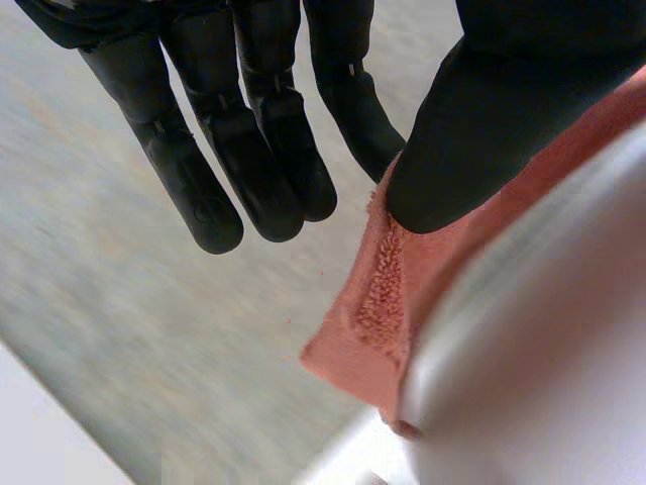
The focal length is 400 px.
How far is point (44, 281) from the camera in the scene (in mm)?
508

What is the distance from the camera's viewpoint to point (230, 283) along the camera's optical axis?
21.04 inches

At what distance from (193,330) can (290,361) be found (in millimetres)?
135

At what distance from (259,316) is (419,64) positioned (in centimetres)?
43.5

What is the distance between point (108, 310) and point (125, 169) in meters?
0.188

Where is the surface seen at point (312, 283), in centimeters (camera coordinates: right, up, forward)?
(-1.6, -5.2, 54.7)

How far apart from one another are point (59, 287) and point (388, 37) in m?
0.574

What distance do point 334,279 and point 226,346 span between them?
0.560ft

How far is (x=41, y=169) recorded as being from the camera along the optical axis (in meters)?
0.516

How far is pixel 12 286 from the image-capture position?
1.650 ft

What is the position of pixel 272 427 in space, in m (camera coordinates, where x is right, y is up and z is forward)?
(-0.070, -0.244, 0.528)

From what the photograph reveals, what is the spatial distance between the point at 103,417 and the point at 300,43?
22.56 inches

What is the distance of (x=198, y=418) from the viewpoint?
0.518m

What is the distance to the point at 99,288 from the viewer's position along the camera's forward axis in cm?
51.5

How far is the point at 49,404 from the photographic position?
0.485 metres

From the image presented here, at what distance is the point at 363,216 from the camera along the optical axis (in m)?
0.565

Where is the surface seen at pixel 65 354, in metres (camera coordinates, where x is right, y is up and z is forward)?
(-0.333, -0.139, 0.504)

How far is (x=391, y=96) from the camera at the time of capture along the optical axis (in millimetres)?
579
